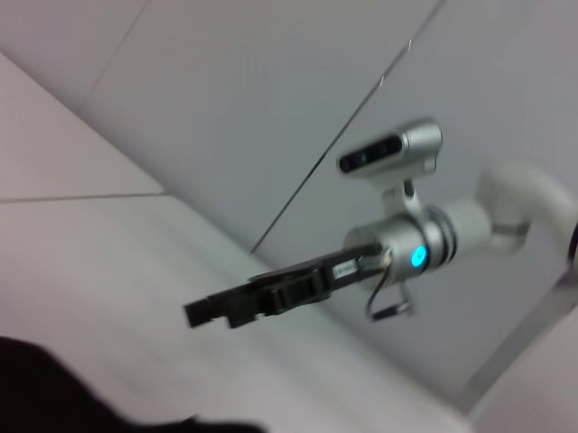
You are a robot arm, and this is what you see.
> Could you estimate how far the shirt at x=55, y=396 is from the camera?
348 mm
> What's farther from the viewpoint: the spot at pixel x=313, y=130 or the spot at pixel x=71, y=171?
the spot at pixel x=313, y=130
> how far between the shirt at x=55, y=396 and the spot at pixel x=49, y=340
67 mm
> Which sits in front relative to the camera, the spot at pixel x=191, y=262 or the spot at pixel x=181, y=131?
the spot at pixel x=191, y=262
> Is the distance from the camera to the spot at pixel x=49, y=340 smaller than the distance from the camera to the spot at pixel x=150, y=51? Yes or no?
yes
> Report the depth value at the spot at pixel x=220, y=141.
867 mm
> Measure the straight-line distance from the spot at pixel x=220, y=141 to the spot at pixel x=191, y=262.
254 mm
